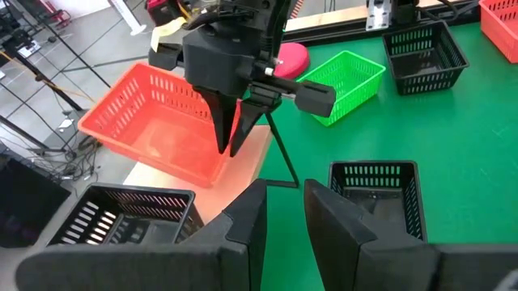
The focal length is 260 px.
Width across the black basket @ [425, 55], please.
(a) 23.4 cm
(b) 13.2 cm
b
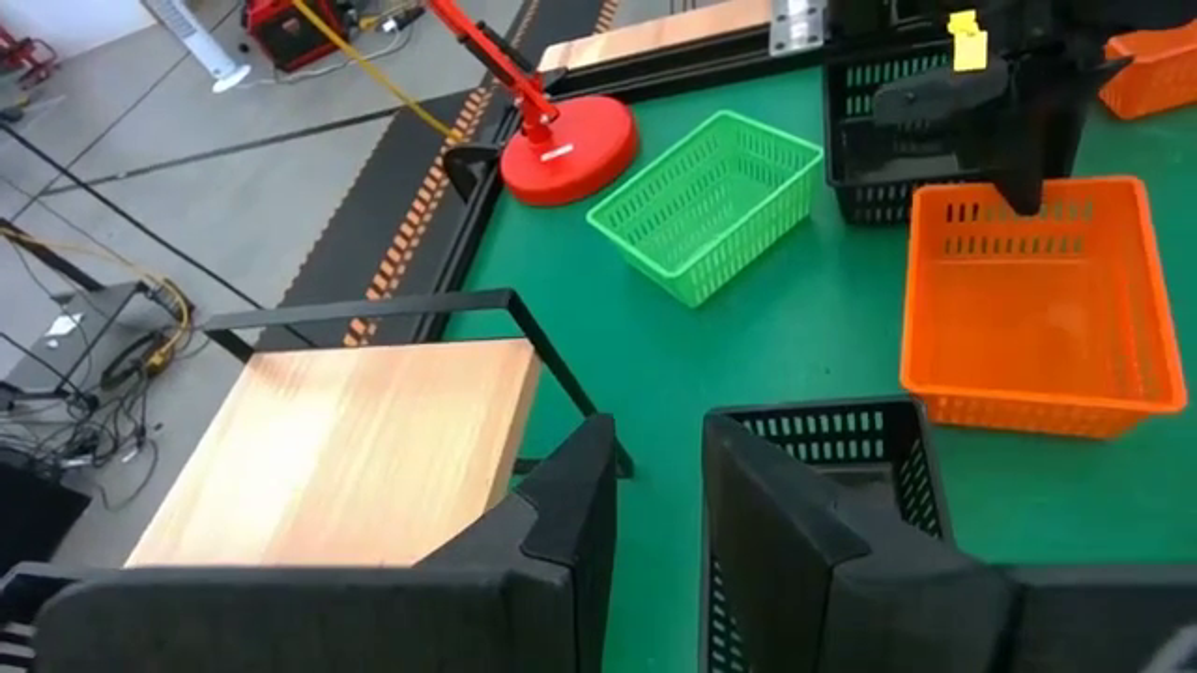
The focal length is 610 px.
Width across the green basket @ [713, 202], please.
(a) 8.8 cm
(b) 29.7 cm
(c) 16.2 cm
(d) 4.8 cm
c
